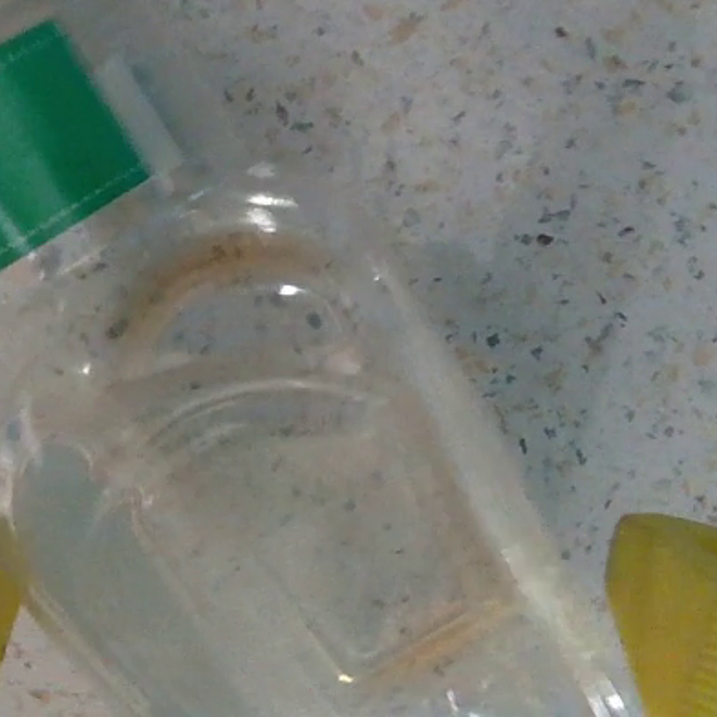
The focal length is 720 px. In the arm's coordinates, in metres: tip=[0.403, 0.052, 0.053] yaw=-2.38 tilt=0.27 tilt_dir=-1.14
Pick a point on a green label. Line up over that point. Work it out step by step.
Green label: at (6, 150)
Going straight down, the gripper lands at: (289, 427)
Offset right in the picture ≈ -0.031 m
Offset up in the picture ≈ 0.052 m
Picture right, in the arm's axes = (cos(yaw), sin(yaw)) = (cos(-2.38), sin(-2.38)) = (-0.724, -0.690)
Picture up, in the arm's axes = (-sin(yaw), cos(yaw)) = (0.690, -0.724)
Move = offset right × picture right + offset up × picture up = -0.031 × (-0.724, -0.690) + 0.052 × (0.690, -0.724) = (0.058, -0.016) m
Goal = tip + move = (0.403, 0.052) + (0.058, -0.016) = (0.461, 0.036) m
Length of the move = √(0.058² + (-0.016)²) = 0.060 m
Lined up already (within 0.02 m)? 0.060 ≥ 0.02, so no
